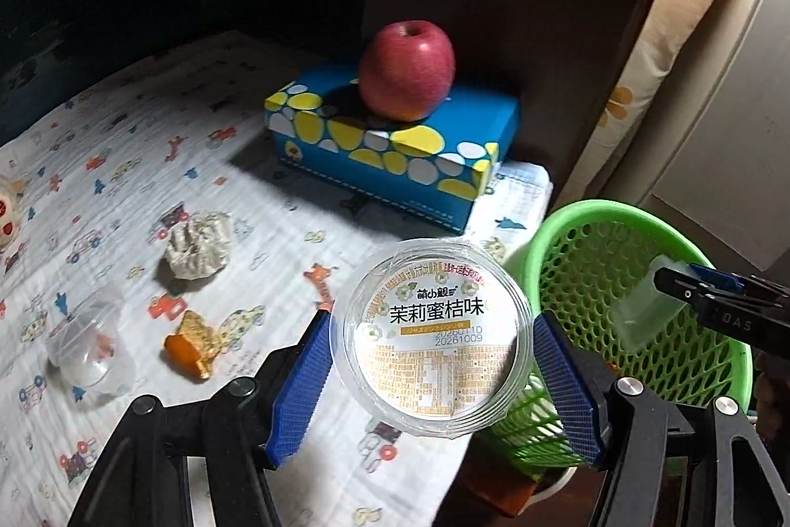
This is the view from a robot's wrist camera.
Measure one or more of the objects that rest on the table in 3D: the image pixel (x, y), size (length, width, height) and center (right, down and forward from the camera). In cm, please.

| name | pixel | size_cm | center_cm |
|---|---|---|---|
| crumpled white paper | [199, 247] | [6.1, 4.5, 5.3] | [-16.3, -0.6, 27.5] |

